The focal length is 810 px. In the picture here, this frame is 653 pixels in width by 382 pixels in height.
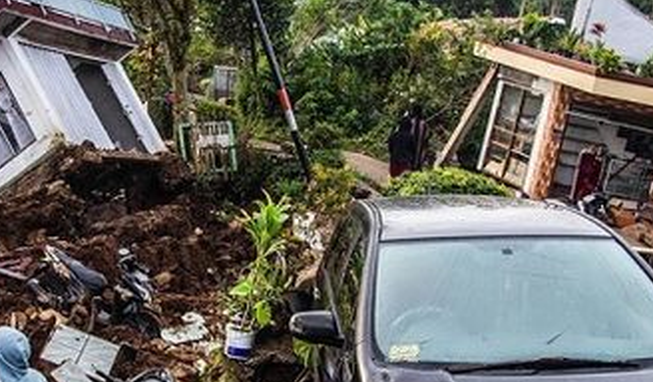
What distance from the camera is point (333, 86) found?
25.3m

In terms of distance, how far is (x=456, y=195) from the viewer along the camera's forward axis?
5.87m

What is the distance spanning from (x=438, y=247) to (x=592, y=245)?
858 mm

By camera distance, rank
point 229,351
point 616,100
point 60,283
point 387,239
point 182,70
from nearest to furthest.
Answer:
point 387,239 → point 229,351 → point 60,283 → point 616,100 → point 182,70

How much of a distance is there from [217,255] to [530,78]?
7.42 meters

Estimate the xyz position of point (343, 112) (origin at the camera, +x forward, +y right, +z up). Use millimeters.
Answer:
(24678, 463, 2336)

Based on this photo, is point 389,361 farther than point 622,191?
No

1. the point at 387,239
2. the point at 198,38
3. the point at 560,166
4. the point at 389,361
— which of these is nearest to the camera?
the point at 389,361

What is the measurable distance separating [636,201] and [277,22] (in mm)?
12096

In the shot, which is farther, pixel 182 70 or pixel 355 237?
pixel 182 70

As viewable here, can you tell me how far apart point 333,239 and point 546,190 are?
10.1 metres

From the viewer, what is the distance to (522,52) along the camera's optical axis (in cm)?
1620

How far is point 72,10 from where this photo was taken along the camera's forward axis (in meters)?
17.5

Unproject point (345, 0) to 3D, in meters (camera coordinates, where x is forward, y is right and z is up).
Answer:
(32.59, 0.67, 7.43)

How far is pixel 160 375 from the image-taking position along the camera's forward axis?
250 inches

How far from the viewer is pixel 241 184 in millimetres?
19112

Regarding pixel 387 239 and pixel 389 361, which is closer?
pixel 389 361

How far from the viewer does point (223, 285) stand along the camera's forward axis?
12046 millimetres

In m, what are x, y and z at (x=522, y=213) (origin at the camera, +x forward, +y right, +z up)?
(5.16, 1.18, -0.14)

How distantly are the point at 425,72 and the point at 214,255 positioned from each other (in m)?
12.4

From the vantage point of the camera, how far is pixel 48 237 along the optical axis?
11605 mm

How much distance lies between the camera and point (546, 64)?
1522 centimetres

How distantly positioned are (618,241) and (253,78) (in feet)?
66.9
